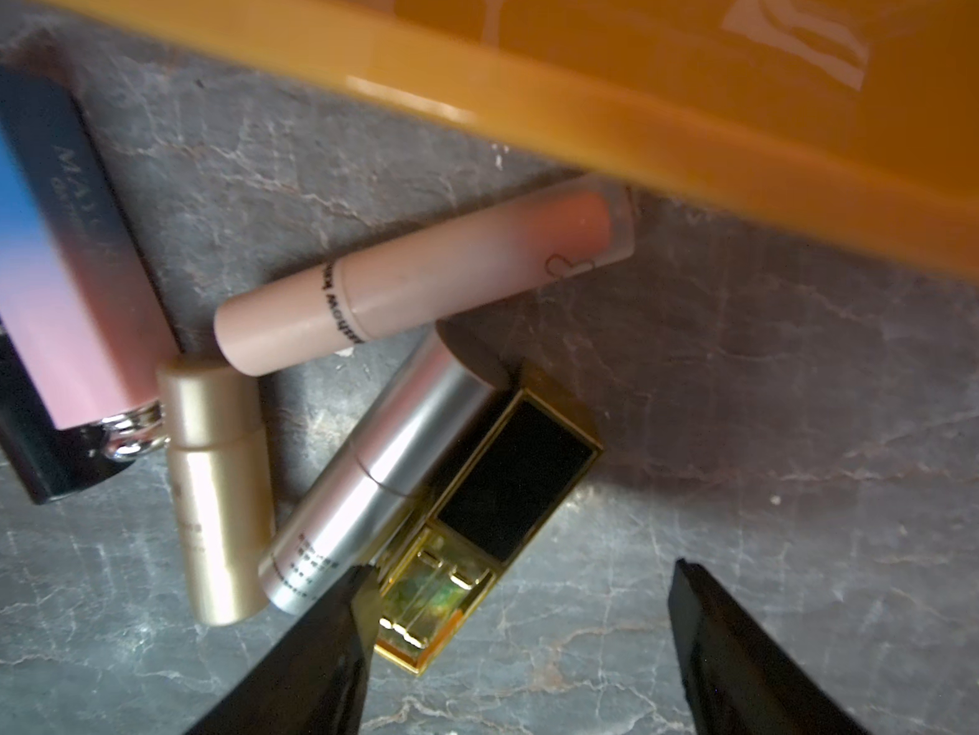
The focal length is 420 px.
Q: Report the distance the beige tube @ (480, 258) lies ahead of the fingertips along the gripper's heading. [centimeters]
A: 2.5 centimeters
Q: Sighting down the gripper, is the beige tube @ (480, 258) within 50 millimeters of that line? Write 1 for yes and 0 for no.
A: 0
